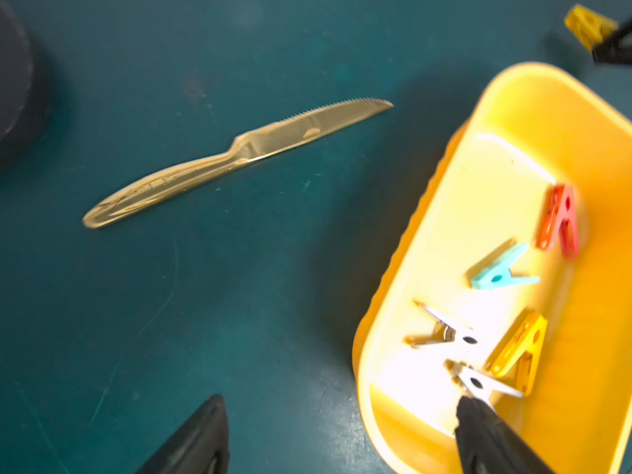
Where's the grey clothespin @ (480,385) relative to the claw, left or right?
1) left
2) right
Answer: 2) right
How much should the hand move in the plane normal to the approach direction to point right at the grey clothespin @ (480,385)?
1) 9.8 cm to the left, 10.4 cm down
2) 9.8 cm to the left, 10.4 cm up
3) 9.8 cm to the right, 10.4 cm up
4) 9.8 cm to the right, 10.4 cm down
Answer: 4) 9.8 cm to the right, 10.4 cm down
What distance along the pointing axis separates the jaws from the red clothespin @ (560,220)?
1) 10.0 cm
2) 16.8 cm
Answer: 2) 16.8 cm
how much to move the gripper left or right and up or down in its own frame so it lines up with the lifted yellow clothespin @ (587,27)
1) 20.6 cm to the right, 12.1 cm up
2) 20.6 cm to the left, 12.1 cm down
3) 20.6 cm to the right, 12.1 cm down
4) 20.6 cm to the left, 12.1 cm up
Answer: 1) 20.6 cm to the right, 12.1 cm up
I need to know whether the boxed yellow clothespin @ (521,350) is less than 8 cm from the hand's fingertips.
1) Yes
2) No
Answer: 2) No
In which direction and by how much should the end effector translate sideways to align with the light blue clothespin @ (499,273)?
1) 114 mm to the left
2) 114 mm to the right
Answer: 2) 114 mm to the right
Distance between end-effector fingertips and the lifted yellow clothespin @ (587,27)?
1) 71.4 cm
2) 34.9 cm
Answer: 2) 34.9 cm
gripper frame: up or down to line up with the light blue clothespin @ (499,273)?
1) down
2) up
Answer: 1) down
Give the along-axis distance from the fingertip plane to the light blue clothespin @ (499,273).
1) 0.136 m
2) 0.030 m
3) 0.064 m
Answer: 1) 0.136 m
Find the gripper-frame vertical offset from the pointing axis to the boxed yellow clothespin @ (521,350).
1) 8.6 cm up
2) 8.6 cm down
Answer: 2) 8.6 cm down
